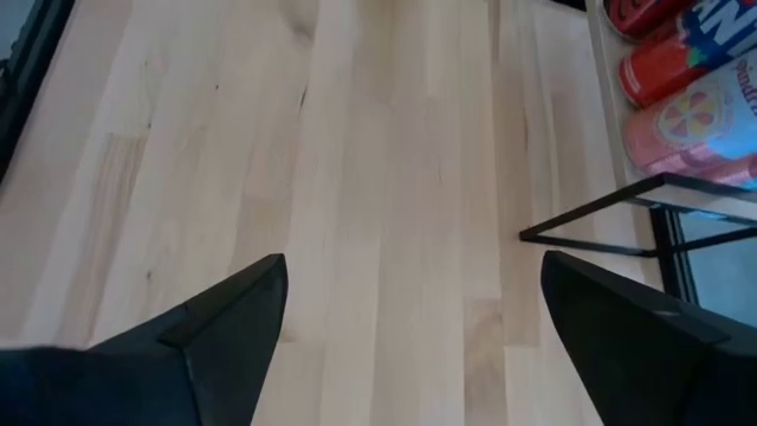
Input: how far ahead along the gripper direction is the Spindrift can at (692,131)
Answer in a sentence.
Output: The Spindrift can at (692,131) lies ahead of the gripper tips, along the gripper axis, by 18.2 centimeters.
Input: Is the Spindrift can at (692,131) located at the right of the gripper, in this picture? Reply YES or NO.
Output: YES
